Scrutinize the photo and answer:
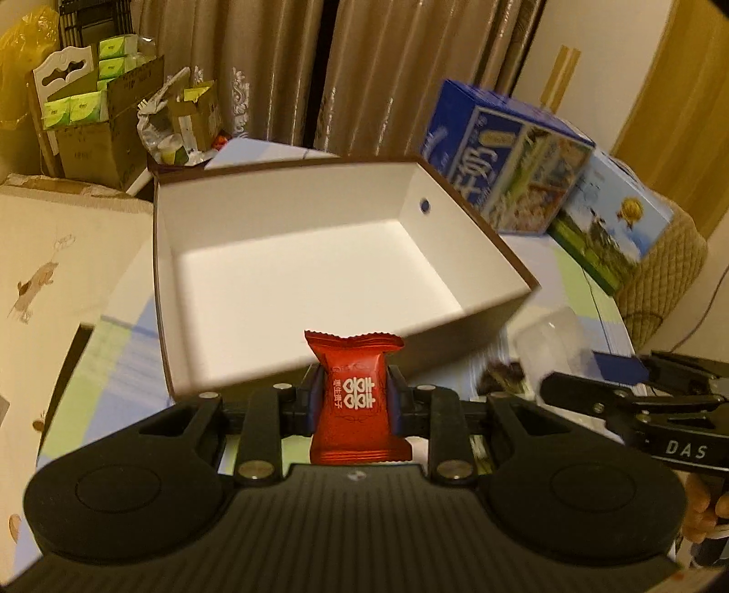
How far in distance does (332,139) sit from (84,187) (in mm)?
1086

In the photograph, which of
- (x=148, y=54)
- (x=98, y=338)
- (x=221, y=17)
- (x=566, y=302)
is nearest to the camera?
(x=98, y=338)

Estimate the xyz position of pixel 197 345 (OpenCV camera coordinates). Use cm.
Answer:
(-16.6, 5.8, 32.4)

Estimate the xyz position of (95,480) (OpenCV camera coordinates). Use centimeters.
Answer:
(-5.2, 3.8, 4.4)

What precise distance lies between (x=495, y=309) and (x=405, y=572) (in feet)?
0.931

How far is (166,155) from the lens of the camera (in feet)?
2.894

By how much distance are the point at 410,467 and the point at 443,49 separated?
1.545m

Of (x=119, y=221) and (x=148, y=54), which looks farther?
(x=148, y=54)

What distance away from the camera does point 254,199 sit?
0.385m

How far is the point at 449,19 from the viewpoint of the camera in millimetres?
1036

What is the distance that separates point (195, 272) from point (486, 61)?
133.9cm

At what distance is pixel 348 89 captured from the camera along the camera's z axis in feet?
4.271

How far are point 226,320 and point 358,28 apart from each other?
1323mm

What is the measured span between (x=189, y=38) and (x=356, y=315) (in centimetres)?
161.5

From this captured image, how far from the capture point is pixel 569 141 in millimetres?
429

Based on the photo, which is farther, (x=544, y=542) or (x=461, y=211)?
(x=461, y=211)

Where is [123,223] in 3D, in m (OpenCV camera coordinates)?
(-0.655, -0.185, 0.780)

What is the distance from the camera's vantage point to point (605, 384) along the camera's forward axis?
0.441 feet

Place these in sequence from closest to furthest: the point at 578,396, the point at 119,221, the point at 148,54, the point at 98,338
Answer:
the point at 578,396 → the point at 98,338 → the point at 119,221 → the point at 148,54

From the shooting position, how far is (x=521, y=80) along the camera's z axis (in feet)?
3.485

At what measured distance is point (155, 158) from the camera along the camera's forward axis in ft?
2.948

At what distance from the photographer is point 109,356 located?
287 millimetres

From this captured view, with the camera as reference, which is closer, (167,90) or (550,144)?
(550,144)
